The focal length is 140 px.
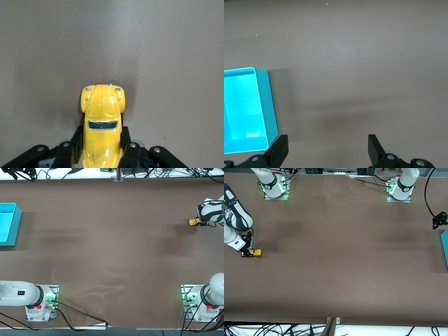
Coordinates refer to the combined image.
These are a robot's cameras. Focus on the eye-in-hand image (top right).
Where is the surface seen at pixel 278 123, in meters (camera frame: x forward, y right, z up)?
(0.618, -0.270, -0.177)

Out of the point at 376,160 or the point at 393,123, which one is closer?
the point at 376,160

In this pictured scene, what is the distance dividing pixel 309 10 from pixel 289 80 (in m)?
0.303

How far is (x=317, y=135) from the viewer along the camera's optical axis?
618 millimetres

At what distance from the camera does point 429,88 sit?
57.2 centimetres

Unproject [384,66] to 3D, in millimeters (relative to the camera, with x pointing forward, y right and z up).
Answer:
(568, 200, 82)

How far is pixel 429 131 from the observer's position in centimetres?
59.5

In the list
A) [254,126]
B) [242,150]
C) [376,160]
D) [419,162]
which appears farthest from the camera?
[254,126]

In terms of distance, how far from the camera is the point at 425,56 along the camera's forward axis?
55.7cm

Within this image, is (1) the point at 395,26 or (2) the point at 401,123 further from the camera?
(2) the point at 401,123

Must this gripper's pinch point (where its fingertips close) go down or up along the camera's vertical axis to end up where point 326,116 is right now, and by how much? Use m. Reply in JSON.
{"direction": "down", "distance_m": 0.078}

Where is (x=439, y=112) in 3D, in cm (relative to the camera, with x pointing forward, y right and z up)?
(58.3, 44.2, -11.6)

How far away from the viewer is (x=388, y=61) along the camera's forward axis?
0.565 meters

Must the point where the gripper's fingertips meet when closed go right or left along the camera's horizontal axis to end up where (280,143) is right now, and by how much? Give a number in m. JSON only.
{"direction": "left", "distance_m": 0.044}

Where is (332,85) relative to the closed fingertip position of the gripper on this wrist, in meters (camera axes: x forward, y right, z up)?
(0.422, -0.010, 0.064)

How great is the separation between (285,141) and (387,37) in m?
0.550

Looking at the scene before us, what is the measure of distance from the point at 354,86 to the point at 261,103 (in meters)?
0.370

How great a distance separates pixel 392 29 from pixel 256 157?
1.972ft

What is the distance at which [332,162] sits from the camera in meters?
0.631

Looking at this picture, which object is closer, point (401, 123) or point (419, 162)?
point (419, 162)

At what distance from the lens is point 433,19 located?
0.538 meters

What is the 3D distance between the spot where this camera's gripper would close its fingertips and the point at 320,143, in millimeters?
506

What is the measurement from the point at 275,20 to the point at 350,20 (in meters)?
0.310

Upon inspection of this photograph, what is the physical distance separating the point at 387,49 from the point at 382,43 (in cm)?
3.2

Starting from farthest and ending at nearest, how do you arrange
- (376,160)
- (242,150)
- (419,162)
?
(242,150)
(376,160)
(419,162)

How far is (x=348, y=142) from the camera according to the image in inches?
24.26

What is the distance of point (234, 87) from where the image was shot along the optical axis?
0.601 m
